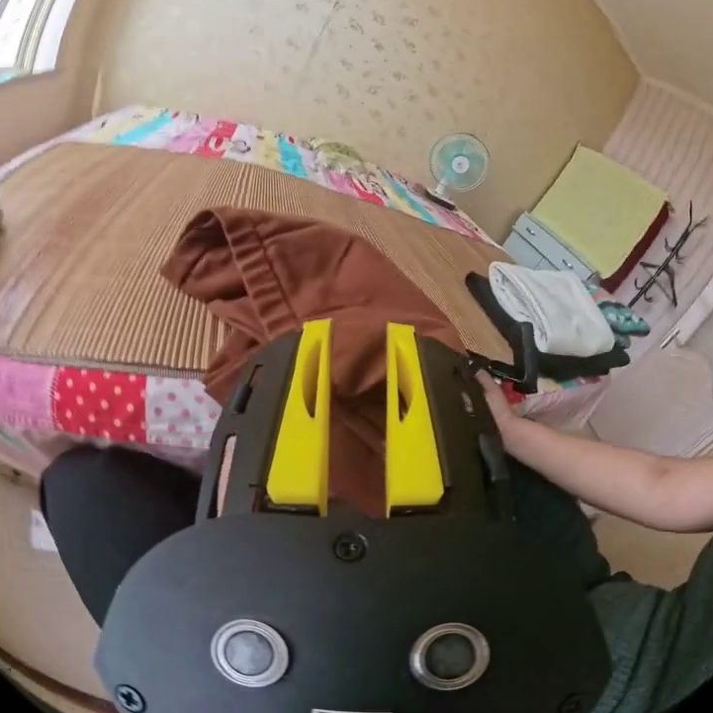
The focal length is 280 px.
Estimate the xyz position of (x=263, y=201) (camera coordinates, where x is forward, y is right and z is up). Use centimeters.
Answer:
(74.2, -28.9, 46.8)

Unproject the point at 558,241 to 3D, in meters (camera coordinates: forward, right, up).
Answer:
(2.195, 2.033, 1.106)

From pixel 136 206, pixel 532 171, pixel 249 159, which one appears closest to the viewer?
pixel 136 206

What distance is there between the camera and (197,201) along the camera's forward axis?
1.975 feet

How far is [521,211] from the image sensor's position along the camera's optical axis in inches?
98.19

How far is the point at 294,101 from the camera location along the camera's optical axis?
1.349m

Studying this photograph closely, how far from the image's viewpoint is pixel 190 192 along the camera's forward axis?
0.619m

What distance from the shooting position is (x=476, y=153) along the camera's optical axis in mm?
1572

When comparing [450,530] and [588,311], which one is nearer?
[450,530]

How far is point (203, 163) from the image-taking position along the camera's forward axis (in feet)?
2.548

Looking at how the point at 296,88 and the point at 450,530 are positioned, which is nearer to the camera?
the point at 450,530

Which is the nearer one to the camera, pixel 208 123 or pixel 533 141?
pixel 208 123

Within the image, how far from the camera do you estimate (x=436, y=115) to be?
159.9cm

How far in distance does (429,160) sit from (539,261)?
5.011ft

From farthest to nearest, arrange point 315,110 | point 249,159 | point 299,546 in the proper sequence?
point 315,110, point 249,159, point 299,546

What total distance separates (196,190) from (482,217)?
2.733 metres

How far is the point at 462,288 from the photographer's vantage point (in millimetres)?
918

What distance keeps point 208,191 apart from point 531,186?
10.159 ft

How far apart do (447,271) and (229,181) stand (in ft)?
2.723

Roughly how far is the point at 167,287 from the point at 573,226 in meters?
3.233

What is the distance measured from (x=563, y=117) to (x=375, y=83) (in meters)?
1.964

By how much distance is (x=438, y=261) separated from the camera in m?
0.996

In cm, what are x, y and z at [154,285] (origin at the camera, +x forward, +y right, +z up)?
(38.8, -34.2, 11.2)
